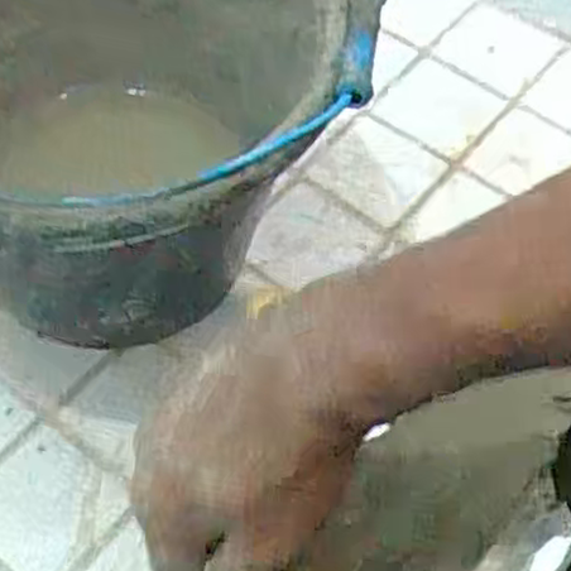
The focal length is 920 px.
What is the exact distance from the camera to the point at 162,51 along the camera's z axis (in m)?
0.613

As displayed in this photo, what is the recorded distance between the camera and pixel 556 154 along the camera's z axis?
2.277 ft

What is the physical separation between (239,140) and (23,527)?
1.028ft

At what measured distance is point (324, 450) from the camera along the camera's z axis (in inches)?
12.81

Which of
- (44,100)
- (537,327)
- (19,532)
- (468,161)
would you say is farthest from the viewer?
(468,161)

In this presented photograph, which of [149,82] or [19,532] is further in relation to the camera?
[149,82]

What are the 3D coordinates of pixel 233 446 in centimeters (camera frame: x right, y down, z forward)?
(-2.0, 6.0, 33.9)

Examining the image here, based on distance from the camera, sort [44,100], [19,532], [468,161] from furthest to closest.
1. [468,161]
2. [44,100]
3. [19,532]

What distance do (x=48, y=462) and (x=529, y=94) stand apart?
46.6 centimetres

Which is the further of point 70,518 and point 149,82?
point 149,82

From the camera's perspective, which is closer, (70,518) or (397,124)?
(70,518)

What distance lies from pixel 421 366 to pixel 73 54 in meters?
0.392

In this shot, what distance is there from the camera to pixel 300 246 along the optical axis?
0.640 meters

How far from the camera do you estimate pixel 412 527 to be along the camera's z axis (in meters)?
0.501

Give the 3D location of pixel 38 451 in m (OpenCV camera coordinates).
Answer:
(-0.150, 0.101, 0.548)

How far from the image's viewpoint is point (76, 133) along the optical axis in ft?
2.137

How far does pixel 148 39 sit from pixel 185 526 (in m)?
0.360

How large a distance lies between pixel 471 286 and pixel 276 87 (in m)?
0.348

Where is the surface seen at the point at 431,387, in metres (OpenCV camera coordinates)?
(0.052, 0.036, 0.326)

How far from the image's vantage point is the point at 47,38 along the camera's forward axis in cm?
60.2

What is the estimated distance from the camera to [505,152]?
693mm

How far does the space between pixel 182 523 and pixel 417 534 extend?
0.617 ft

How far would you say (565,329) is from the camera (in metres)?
0.310
